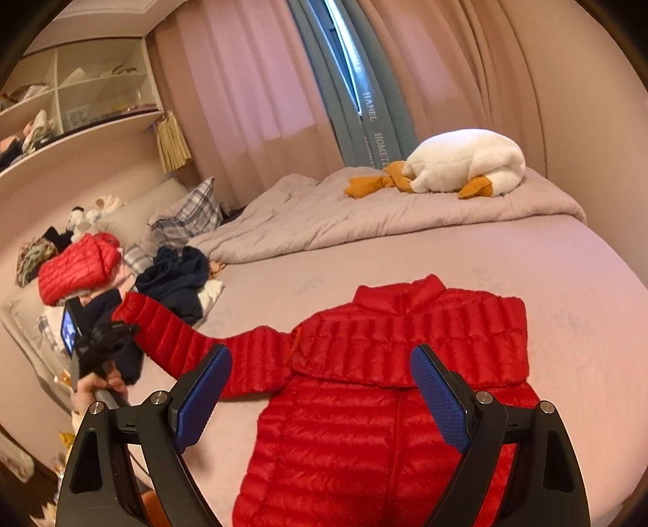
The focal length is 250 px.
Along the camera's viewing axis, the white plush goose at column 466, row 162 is 65.6 centimeters out.
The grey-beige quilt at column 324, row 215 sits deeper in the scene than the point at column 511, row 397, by 68.6 centimeters.
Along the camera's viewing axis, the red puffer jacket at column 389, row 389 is 32.5 centimeters out.
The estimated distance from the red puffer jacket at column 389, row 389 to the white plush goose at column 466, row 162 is 73.2 centimeters.
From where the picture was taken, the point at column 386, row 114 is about 111.5 centimeters away.
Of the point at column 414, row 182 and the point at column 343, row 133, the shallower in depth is the point at column 414, row 182.
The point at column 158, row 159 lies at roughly 138.7 centimeters from the camera.
